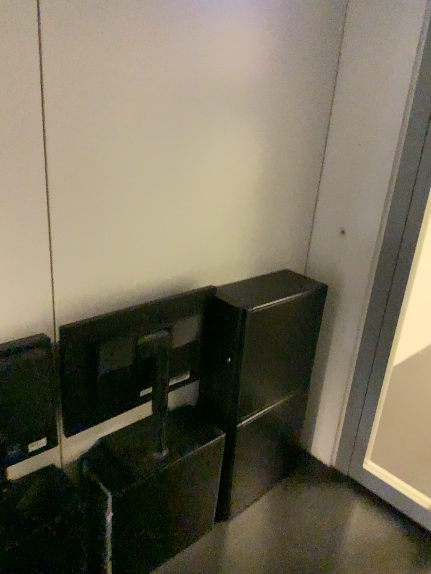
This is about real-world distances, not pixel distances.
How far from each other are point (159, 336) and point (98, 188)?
479mm

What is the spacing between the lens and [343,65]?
5.84 feet

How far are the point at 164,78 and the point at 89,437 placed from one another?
115 centimetres

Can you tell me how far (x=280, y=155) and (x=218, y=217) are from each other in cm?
35

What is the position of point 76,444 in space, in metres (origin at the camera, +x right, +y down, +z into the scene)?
(-0.46, 0.54, 1.57)

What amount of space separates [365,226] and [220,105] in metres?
0.75

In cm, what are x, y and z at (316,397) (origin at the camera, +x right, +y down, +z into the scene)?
(47, 53, 219)

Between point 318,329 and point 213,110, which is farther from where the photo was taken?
point 318,329

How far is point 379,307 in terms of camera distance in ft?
6.25

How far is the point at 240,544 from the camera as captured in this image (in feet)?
5.90

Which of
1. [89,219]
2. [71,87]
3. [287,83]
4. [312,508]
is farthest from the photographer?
[312,508]

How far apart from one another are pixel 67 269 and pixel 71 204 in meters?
0.18

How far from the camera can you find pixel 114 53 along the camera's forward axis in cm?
120

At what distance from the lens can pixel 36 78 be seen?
1.10m

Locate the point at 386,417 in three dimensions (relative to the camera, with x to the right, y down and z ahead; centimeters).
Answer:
(96, 77, 268)

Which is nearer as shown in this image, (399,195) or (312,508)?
(399,195)

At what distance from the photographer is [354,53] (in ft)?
5.70

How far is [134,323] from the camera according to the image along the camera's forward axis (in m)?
1.45

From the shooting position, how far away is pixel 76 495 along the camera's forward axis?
4.88ft

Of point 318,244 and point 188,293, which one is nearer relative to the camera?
point 188,293

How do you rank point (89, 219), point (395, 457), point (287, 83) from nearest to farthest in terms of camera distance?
point (89, 219) < point (287, 83) < point (395, 457)

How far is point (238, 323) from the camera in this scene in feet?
5.30

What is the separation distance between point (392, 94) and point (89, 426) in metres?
1.54
